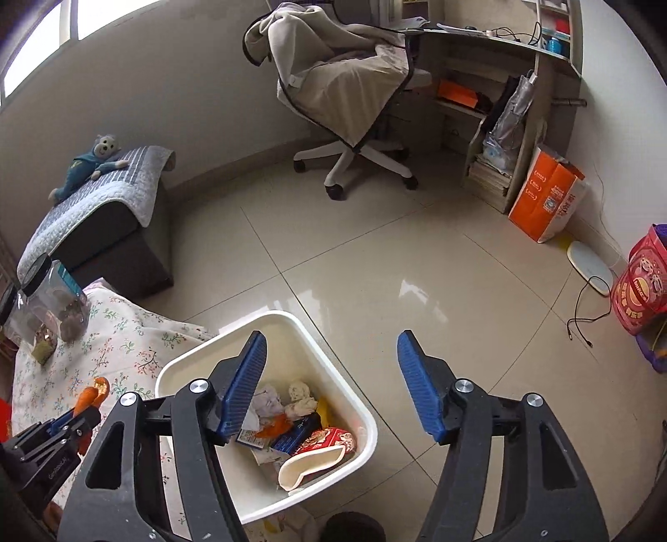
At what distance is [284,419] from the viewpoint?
0.37 metres

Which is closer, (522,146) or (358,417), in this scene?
(358,417)

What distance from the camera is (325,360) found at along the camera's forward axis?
0.914 ft

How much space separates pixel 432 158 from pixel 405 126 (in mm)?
227

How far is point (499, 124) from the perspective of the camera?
67.5 cm

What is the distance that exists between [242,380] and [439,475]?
519 mm

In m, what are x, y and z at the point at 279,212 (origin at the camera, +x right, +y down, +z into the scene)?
(-0.207, -0.231, 0.947)

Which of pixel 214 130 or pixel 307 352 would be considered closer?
pixel 307 352

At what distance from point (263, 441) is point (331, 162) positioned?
3.885 ft

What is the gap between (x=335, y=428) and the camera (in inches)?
13.56

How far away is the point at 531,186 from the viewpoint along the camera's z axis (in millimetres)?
696

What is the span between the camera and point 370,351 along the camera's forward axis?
1.865ft

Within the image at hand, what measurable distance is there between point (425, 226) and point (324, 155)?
59.3 cm

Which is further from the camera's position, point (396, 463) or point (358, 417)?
point (396, 463)

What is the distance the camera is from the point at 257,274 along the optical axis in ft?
2.43

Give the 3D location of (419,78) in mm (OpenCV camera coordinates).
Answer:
(302, -682, 675)

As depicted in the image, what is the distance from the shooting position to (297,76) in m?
0.60
